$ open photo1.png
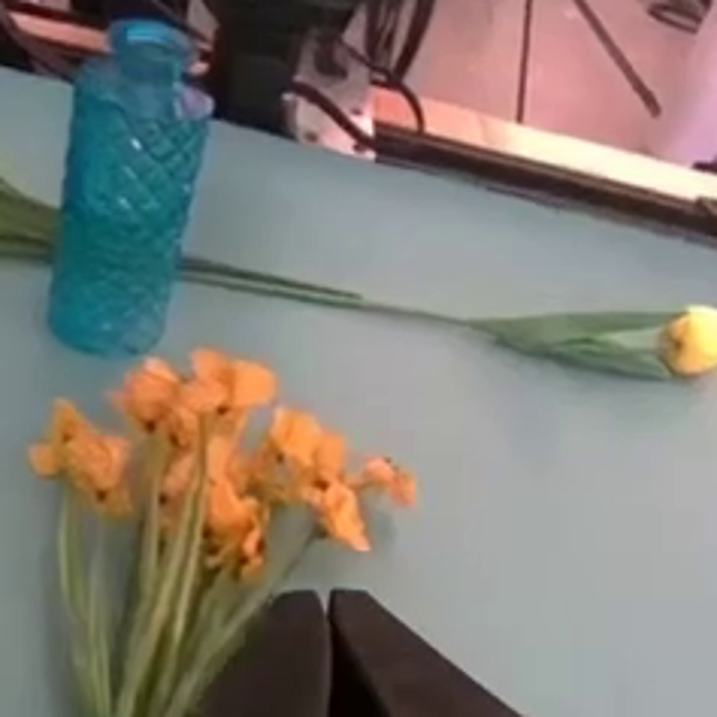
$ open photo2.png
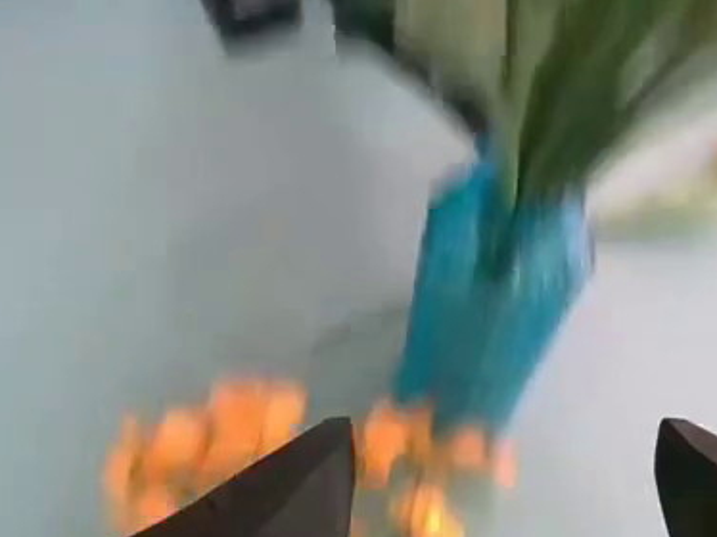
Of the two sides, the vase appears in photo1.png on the left.
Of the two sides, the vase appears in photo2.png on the right.
